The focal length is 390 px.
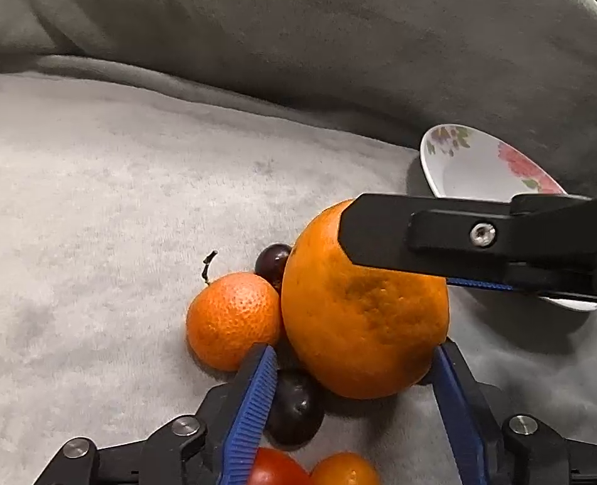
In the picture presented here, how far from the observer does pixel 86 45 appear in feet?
0.725

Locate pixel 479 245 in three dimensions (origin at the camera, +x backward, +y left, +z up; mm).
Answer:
(-70, -35, 0)

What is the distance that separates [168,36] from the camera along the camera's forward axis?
0.729ft

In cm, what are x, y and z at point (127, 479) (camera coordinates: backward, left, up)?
(-6.5, 3.8, -4.9)

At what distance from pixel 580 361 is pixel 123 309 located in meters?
0.264

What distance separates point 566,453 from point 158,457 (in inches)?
3.25

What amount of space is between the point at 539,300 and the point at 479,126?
0.494 feet

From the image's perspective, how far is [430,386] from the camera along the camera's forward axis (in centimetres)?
15.9

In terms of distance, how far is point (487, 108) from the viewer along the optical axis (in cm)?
26.7

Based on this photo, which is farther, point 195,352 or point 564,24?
point 564,24

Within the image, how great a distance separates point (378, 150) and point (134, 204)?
0.576 feet

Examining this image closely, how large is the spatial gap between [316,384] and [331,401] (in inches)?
0.72

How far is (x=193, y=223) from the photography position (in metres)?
0.181

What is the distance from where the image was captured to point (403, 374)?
0.377 ft

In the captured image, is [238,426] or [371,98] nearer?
[238,426]

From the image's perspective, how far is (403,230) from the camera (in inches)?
3.39

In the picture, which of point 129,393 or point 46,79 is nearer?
point 129,393

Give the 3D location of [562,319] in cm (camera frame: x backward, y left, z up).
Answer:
(-21.7, -18.0, -5.3)

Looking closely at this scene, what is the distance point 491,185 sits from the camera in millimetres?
282

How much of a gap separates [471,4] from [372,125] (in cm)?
12.0

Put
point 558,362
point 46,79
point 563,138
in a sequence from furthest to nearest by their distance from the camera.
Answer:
point 563,138, point 46,79, point 558,362

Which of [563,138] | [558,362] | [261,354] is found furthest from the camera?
[563,138]

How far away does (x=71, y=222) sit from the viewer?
15.9 centimetres
